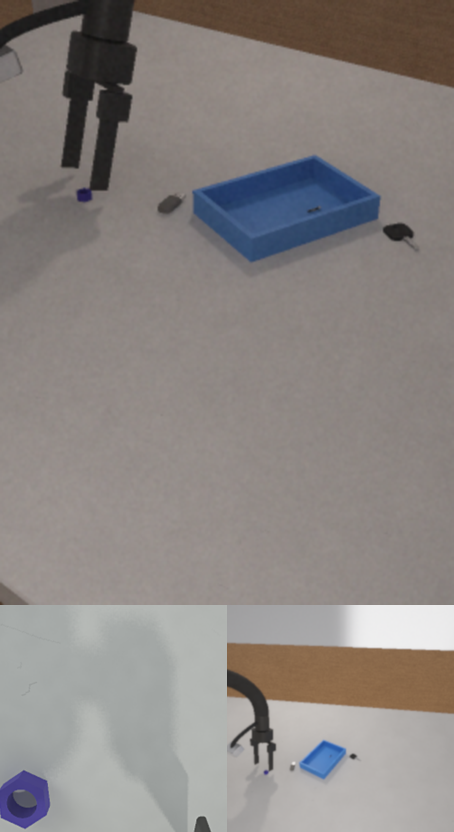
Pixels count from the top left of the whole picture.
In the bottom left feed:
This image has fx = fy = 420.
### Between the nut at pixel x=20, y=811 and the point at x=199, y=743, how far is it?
About 67 mm, straight-line.

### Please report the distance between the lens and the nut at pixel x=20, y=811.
It's 148 mm away.

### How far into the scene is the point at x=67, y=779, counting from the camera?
Looks like 149 mm.

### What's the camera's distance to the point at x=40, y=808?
The camera is 143 mm from the point at x=40, y=808.

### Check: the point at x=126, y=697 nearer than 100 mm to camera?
Nope

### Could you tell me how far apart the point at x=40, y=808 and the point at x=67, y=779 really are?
14 mm

